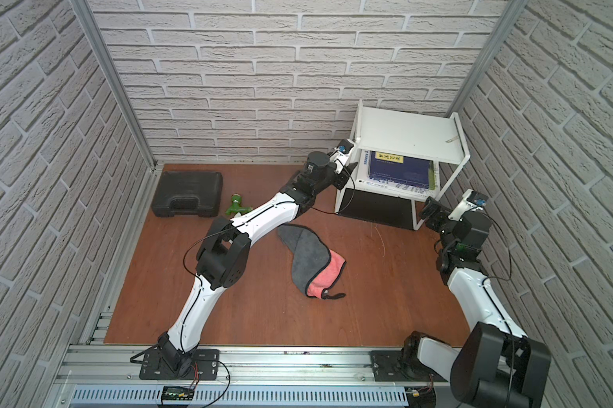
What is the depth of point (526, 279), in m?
0.755
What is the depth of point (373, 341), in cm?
80.0
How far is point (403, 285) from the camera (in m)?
0.895
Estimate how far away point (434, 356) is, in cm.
59.3
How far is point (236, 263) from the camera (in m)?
0.562
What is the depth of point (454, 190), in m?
1.066
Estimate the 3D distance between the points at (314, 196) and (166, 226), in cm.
58.9
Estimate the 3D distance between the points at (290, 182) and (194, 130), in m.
0.562
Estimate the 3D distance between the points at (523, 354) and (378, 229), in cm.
60.3
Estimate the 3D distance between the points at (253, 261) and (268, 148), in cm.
48.7
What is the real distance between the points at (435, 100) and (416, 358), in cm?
84.8
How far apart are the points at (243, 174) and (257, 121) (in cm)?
23.5
